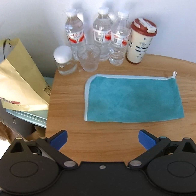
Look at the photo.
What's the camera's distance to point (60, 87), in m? 0.420
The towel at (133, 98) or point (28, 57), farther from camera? towel at (133, 98)
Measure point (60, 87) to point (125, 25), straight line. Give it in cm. 31.9
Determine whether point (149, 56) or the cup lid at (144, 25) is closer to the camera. cup lid at (144, 25)
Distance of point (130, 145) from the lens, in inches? 12.8
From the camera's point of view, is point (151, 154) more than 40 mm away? Yes
